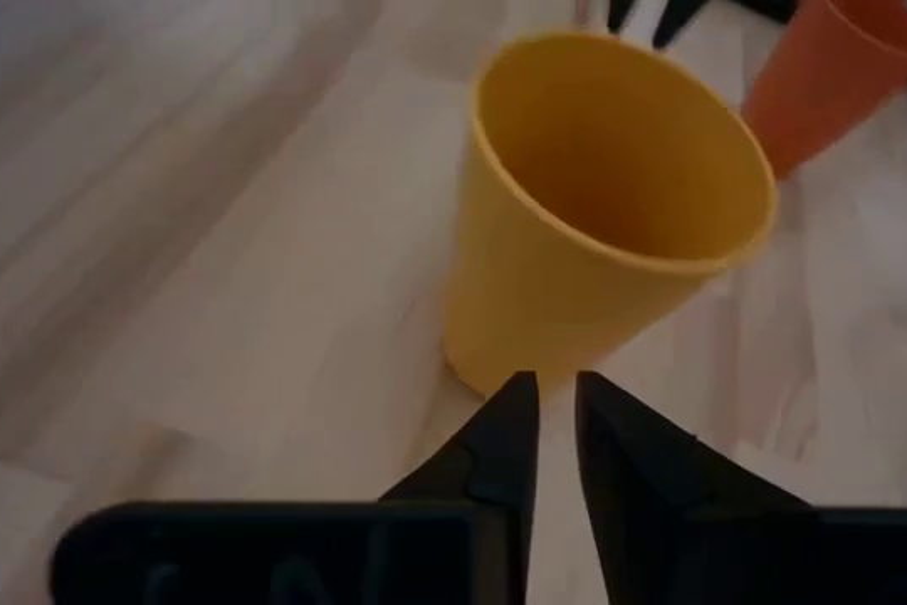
To keep the orange-red cup near (860,44) from colliding with the yellow-orange cup near (618,195), which sideways direction in the image should it not be moved, right or left?
(A) right (B) left
(B)
If this image were rotated a full 360 degrees, on which side of the orange-red cup near (860,44) would the yellow-orange cup near (618,195) be, right or left?
(A) left (B) right
(A)
A laser rangefinder at the camera fires one pulse that strikes both the orange-red cup near (860,44) and the yellow-orange cup near (618,195). Does the reflection off the orange-red cup near (860,44) come back later?
(A) yes (B) no
(A)
A time-of-flight sensor at the camera times light round trips. Which gives the shorter round trip: the yellow-orange cup near (618,195) or the orange-red cup near (860,44)?
(A) the yellow-orange cup (B) the orange-red cup
(A)
